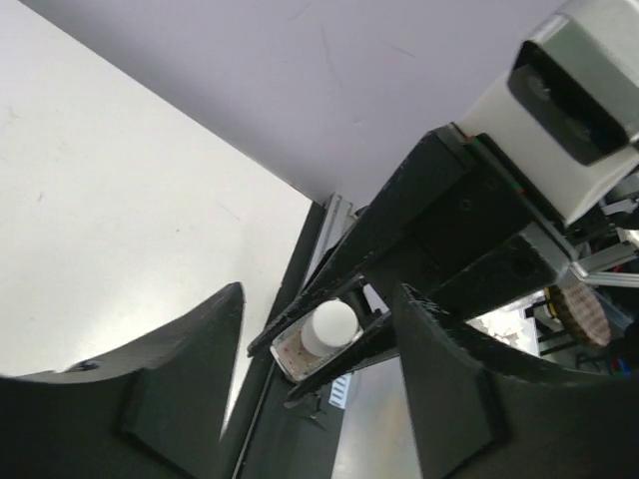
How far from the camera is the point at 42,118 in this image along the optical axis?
54.5 cm

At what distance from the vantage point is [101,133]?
58.6 centimetres

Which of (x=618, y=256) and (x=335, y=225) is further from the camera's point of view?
(x=618, y=256)

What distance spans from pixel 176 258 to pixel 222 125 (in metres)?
0.31

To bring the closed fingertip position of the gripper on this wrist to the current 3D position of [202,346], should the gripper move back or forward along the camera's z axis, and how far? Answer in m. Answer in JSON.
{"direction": "back", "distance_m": 0.052}

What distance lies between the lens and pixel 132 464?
68 millimetres

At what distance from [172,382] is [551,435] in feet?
0.22

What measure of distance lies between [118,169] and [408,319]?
577mm

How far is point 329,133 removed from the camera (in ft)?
2.35

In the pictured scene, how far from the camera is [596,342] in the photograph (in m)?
1.45

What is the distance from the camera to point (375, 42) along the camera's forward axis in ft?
1.93

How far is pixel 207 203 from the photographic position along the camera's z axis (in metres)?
0.64

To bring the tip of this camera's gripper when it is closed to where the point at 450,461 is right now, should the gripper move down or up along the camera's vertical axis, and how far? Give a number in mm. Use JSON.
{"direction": "down", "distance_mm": 28}

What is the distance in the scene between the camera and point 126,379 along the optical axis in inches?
2.46

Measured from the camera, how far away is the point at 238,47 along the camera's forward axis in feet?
2.08

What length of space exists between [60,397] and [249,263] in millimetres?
585

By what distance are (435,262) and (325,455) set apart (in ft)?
1.53

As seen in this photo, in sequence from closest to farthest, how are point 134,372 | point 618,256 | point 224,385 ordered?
point 134,372
point 224,385
point 618,256

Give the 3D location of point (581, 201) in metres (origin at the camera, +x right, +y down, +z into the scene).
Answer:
(0.098, -0.017, 0.146)

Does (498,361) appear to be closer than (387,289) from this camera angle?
Yes

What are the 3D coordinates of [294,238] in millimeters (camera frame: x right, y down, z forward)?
(-49, -14, 704)

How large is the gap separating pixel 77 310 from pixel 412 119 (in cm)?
57.1

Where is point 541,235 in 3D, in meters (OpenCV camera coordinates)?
(0.081, -0.004, 0.144)

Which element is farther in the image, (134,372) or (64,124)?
(64,124)

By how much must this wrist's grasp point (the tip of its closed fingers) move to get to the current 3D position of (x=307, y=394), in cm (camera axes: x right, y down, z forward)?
(-0.5, 4.8, 2.1)

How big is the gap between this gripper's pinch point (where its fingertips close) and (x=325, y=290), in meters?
0.02

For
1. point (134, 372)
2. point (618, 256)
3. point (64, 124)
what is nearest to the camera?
point (134, 372)
